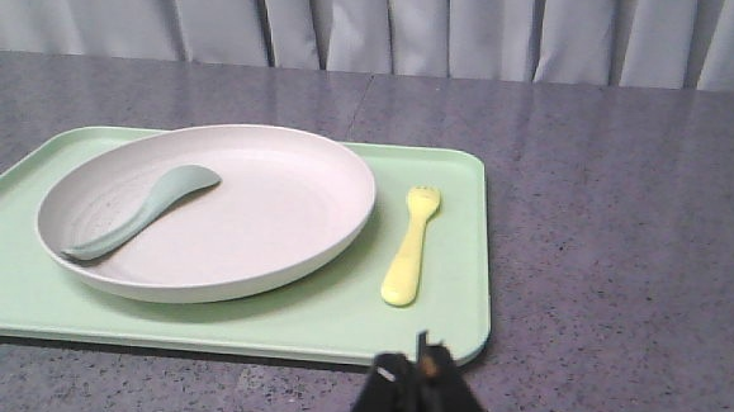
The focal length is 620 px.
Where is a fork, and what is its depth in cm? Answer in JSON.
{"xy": [398, 289], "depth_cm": 38.7}
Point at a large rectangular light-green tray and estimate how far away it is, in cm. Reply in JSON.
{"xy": [331, 317], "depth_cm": 37.3}
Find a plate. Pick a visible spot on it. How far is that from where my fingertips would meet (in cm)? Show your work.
Where the fingertips would meet: pixel (417, 398), depth: about 11.7 cm
Plate: pixel (292, 203), depth: about 47.9 cm
Forward = object depth - fingertip depth = 47.9 - 11.7 = 36.2 cm
Right of the fingertips: about -8.7 cm
Down from the fingertips: about -5.0 cm
Straight-line distance = sqrt(forward^2 + right^2 + down^2) = sqrt(36.2^2 + (-8.7)^2 + (-5.0)^2) = 37.6 cm
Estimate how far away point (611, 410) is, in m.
0.32
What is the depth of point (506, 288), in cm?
40.5
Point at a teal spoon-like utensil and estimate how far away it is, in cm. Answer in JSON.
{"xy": [184, 179], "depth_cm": 47.7}
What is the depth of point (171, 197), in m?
0.46
